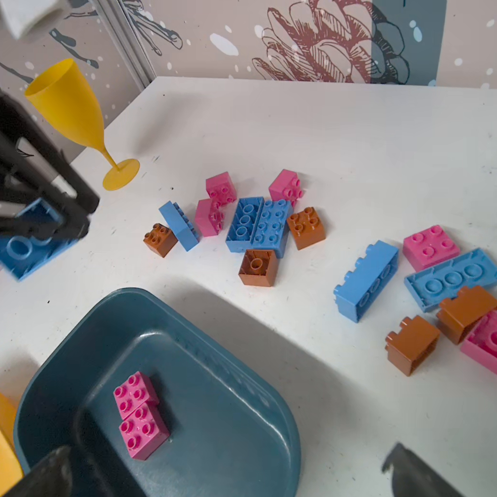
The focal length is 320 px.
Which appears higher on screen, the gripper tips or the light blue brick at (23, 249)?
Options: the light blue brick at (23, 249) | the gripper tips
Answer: the light blue brick at (23, 249)
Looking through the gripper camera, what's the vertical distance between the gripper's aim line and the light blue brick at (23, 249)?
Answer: up by 1.0 cm
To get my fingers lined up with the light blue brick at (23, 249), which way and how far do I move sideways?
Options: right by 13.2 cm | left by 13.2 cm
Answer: left by 13.2 cm
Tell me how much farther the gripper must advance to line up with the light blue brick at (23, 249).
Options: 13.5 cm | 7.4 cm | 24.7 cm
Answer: 13.5 cm
